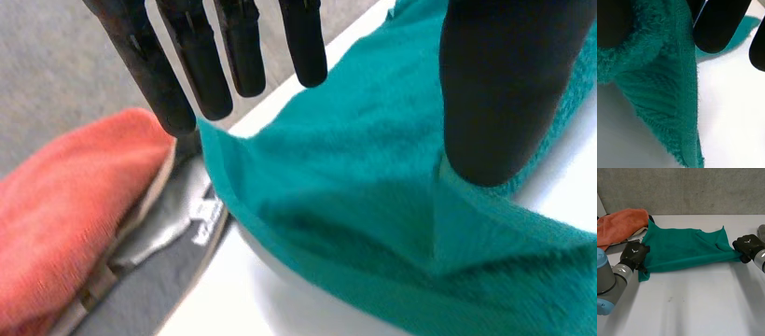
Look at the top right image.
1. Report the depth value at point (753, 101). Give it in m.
0.336 m
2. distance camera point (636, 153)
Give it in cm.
20.3 cm
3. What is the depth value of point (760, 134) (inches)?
12.0 in
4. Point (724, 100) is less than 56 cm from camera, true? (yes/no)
Yes
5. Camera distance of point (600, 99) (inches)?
8.3 in
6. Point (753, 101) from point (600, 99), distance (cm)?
18.1 cm
